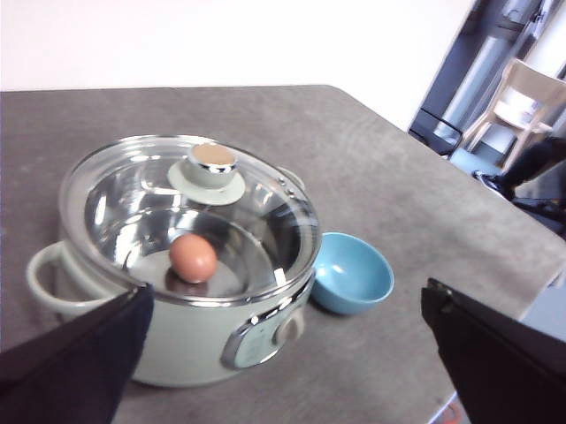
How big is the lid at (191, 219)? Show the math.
Real size ~ 23.3 cm
Endpoints: (64, 180), (314, 257)
Apparent size = sqrt((314 - 64)**2 + (257 - 180)**2) = 262 px
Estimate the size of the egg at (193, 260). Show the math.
Real size ~ 4.9 cm
Endpoints: (193, 234), (193, 282)
Apparent size = 282 - 234 = 48 px
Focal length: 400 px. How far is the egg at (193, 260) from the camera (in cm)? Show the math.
Depth = focal length * real size / apparent size = 400 * 4.9 / 48 = 40.8 cm
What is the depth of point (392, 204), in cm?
76.3
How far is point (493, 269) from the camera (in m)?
0.697
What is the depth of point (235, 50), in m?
0.927
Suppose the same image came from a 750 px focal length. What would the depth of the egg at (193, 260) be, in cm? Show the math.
Depth = focal length * real size / apparent size = 750 * 4.9 / 48 = 76.6 cm
